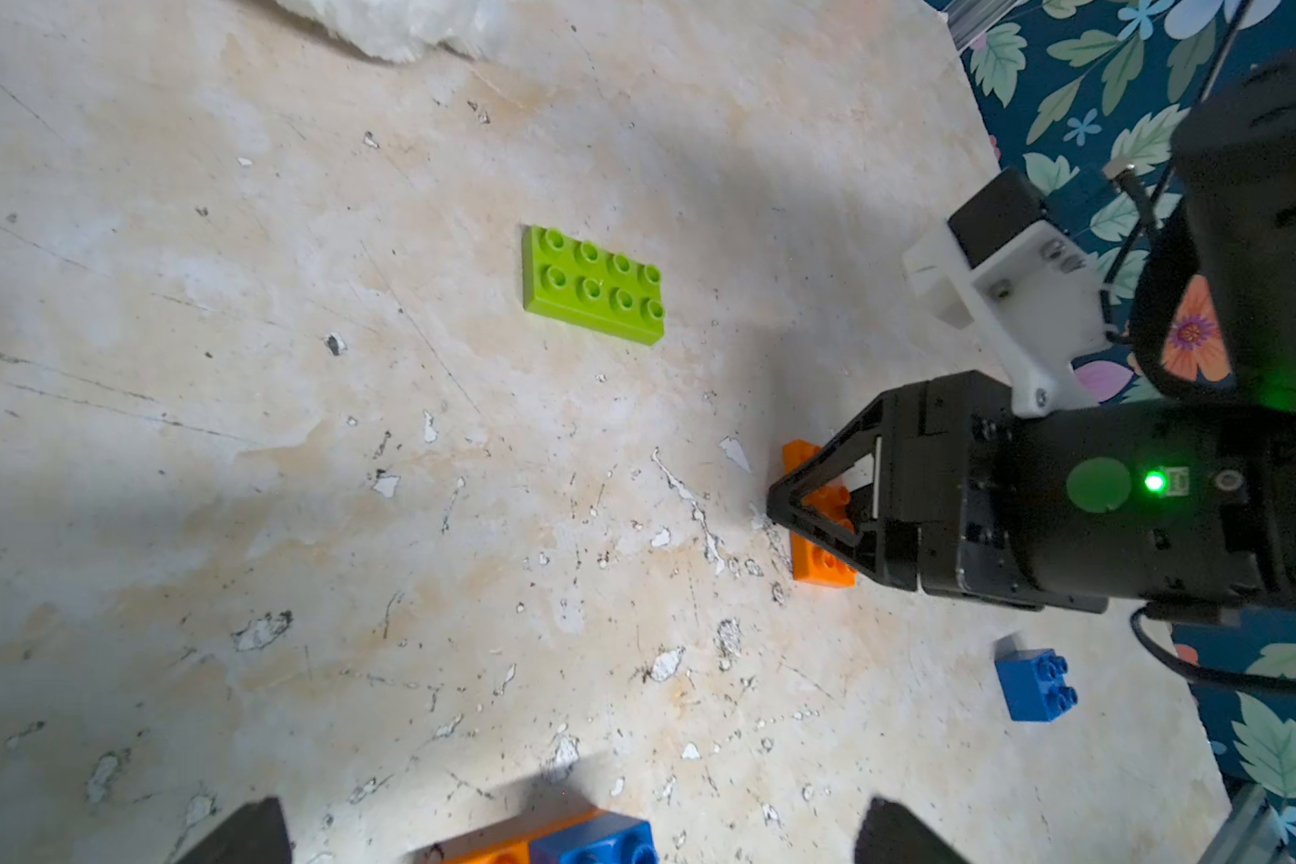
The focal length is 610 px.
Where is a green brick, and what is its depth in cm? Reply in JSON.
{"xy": [590, 288], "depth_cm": 24.9}
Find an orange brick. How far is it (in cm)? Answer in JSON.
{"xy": [833, 508], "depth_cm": 26.0}
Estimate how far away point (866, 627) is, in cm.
30.1
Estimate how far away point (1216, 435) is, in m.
0.15
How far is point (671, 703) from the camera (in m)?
0.23
